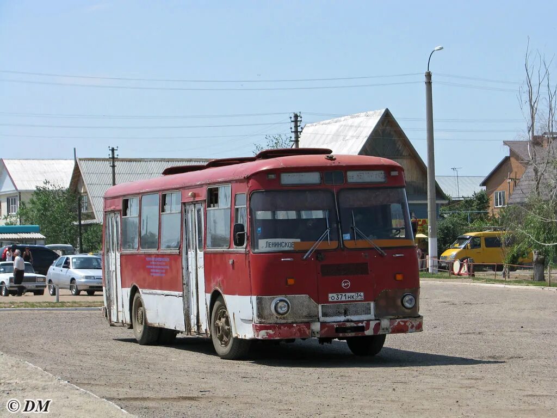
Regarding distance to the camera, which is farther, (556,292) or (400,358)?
(556,292)

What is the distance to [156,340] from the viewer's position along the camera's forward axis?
680 inches

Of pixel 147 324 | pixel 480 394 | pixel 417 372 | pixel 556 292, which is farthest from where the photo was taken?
pixel 556 292

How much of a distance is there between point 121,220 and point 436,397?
10151 mm

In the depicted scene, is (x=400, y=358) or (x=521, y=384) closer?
(x=521, y=384)

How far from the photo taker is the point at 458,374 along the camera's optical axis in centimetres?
1157

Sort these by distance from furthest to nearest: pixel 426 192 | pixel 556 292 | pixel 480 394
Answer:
pixel 426 192 → pixel 556 292 → pixel 480 394

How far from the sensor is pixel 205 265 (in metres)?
14.6

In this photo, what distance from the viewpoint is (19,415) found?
27.3 ft

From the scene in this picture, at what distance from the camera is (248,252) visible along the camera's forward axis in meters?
13.1

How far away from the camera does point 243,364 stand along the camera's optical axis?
517 inches

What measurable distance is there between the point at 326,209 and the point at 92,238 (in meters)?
62.2

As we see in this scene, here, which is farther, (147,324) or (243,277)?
(147,324)

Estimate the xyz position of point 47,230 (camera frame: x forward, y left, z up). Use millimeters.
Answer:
(78938, 19212, -1784)

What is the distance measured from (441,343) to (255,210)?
16.0ft

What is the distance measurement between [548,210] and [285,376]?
91.7ft

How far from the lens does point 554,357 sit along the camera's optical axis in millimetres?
13516

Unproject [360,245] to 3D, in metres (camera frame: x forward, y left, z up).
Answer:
(13.27, -1.14, -0.51)

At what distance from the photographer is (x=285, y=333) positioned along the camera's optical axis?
42.0 feet

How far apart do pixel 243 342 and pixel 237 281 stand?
92 cm

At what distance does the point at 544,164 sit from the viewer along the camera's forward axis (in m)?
40.2

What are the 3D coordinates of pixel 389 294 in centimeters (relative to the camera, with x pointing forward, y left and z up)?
(1330, -155, -120)

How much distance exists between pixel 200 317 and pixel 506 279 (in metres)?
26.9
